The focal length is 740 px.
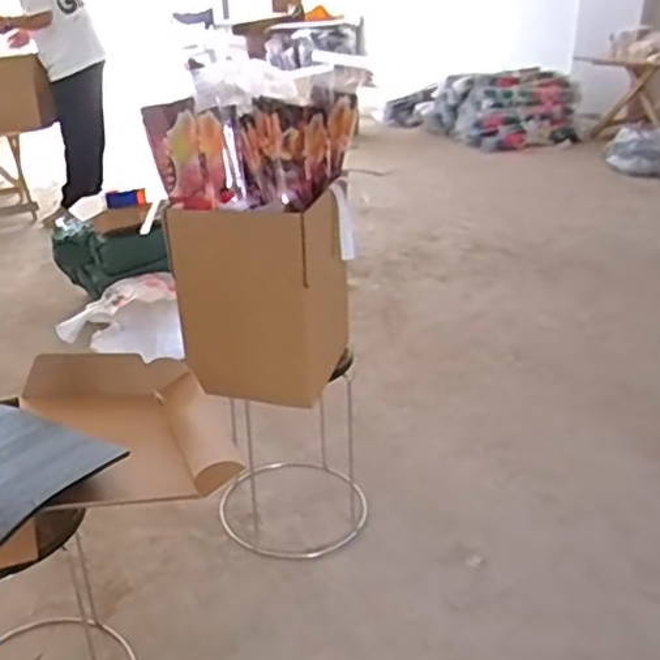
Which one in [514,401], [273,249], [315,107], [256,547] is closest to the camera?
[273,249]

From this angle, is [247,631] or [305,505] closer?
[247,631]

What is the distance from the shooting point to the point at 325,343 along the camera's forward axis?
1441 mm

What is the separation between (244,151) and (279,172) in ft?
0.273

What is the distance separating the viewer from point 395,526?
174.2 cm

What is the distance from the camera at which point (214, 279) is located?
1.348 metres

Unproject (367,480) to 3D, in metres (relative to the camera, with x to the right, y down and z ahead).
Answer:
(0.082, 0.370, 1.843)

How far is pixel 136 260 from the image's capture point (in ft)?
8.672

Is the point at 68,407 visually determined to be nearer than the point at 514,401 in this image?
Yes

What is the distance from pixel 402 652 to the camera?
1452 millimetres

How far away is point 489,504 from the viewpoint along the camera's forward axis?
5.827 feet

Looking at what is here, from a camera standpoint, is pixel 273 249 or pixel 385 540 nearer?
pixel 273 249

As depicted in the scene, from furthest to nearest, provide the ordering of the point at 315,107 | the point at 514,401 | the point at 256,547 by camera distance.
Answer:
the point at 514,401 > the point at 256,547 > the point at 315,107

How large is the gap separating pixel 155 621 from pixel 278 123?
1.025 metres

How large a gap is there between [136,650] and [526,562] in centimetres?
82.5

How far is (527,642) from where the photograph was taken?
1.461 m

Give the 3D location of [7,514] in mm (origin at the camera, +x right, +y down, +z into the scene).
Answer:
(-442, 252, 954)

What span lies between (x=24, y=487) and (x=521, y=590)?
3.411 ft

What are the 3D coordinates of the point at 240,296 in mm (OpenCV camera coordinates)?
(-170, -62, 1352)

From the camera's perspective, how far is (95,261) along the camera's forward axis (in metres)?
2.668

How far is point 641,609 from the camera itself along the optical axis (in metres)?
1.547

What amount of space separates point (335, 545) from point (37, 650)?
0.670 meters

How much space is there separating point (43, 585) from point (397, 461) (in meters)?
0.906
